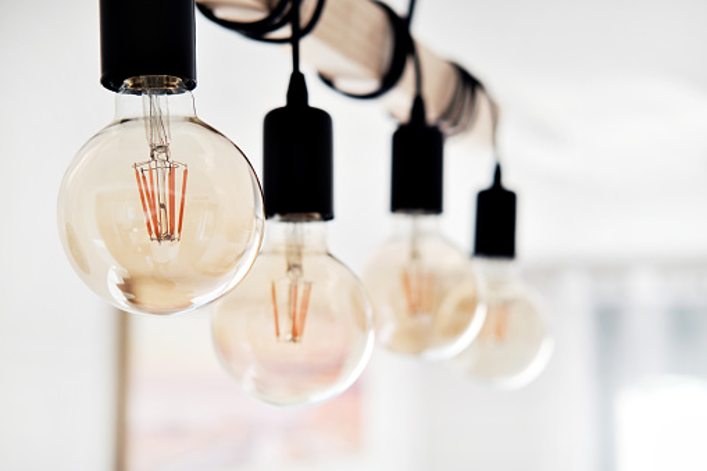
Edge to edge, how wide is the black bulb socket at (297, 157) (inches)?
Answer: Around 1.6 in.
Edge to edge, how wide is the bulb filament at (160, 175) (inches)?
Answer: Around 1.0 in.
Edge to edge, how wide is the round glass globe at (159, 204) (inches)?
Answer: Around 3.8 in.
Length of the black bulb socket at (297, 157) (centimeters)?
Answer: Around 8.1 cm.
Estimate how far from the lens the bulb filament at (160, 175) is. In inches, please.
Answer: Around 21.2 in.
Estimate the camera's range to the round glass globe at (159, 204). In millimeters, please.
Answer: Around 535 mm.
